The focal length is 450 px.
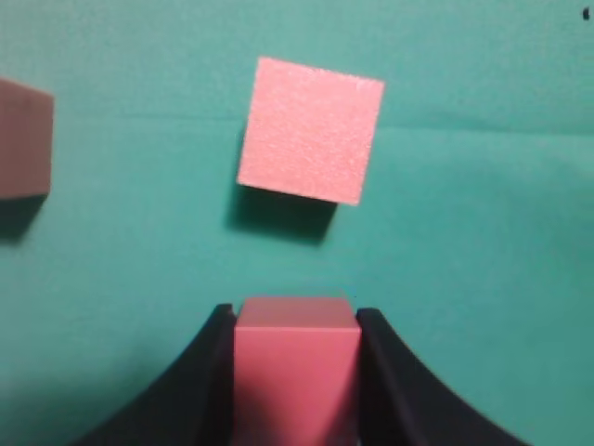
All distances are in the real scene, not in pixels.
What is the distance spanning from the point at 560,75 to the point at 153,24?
0.125m

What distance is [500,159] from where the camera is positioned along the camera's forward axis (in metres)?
0.146

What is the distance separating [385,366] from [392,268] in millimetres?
60

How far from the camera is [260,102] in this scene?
106mm

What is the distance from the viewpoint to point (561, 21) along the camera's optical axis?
143 mm

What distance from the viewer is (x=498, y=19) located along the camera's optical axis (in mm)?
141

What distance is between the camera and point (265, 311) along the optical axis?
0.117m

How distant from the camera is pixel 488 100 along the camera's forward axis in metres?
0.144

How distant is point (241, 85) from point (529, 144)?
93 mm

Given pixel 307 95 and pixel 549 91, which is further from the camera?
pixel 549 91

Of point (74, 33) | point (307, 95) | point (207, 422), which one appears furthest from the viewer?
point (74, 33)

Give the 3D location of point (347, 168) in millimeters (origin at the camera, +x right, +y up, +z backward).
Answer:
(12, 9, -112)

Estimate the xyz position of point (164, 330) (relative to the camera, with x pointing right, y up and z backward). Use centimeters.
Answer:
(-4.1, -3.8, -14.1)

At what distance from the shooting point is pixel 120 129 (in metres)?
0.134

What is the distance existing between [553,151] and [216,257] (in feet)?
0.368

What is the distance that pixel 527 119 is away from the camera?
0.146 metres

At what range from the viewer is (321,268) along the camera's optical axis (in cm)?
14.3

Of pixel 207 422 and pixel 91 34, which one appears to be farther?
pixel 91 34

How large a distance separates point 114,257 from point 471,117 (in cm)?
11.8

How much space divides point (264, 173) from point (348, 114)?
2.5cm

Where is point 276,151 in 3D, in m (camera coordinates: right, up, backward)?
(-0.006, 0.013, -0.109)

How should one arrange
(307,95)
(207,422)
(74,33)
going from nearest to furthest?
1. (207,422)
2. (307,95)
3. (74,33)

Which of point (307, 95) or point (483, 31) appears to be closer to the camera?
point (307, 95)
